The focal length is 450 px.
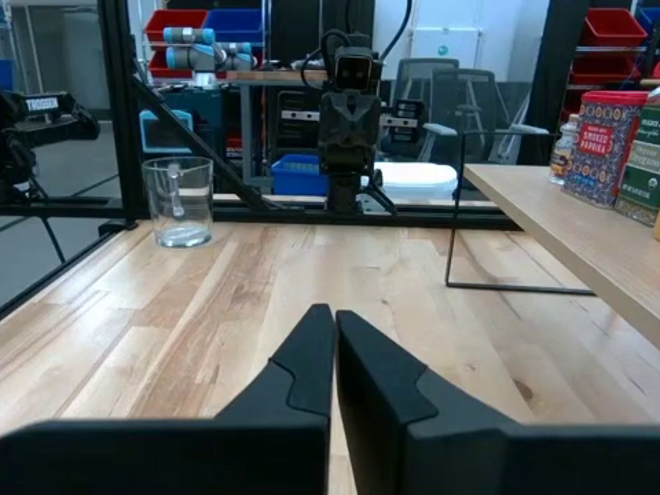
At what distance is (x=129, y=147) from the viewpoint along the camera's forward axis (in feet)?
2.356

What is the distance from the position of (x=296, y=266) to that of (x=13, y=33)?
515.7cm

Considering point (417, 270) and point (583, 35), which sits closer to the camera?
point (417, 270)

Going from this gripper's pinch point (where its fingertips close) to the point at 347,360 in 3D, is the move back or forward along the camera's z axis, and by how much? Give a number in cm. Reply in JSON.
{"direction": "back", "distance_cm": 2.3}

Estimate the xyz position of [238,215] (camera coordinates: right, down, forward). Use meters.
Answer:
(-0.160, -0.056, 0.764)

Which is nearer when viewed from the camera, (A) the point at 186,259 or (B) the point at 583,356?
(B) the point at 583,356

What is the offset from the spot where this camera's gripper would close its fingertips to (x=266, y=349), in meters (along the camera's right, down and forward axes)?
(-0.061, 0.076, 0.301)

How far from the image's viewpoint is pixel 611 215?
0.337 meters

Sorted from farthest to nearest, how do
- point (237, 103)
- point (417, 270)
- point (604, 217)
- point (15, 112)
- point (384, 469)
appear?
1. point (237, 103)
2. point (15, 112)
3. point (417, 270)
4. point (604, 217)
5. point (384, 469)

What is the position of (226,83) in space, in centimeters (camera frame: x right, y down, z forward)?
(-63.4, -99.6, 265.9)

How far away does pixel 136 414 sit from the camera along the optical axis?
323mm

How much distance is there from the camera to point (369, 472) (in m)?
0.076

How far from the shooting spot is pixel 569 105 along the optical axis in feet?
14.755

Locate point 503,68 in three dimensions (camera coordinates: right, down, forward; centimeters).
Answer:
(163.9, -170.5, 438.1)

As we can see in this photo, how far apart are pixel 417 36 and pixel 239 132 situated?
2.374 metres

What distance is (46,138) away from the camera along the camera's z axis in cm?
75.0

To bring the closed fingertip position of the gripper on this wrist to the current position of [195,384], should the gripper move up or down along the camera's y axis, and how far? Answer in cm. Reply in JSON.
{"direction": "down", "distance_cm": 9.4}

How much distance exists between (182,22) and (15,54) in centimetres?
171.0

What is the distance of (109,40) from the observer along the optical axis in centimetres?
65.9

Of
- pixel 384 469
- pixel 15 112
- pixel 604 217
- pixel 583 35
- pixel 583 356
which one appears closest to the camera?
pixel 384 469

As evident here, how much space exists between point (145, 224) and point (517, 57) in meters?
4.489

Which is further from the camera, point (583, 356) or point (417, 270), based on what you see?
point (417, 270)

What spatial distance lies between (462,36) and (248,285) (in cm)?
451.1

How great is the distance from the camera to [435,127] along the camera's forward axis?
2726 mm

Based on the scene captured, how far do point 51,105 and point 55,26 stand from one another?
15.369ft

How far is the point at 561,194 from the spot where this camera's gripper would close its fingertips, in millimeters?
350

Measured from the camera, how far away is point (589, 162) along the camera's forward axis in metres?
0.369
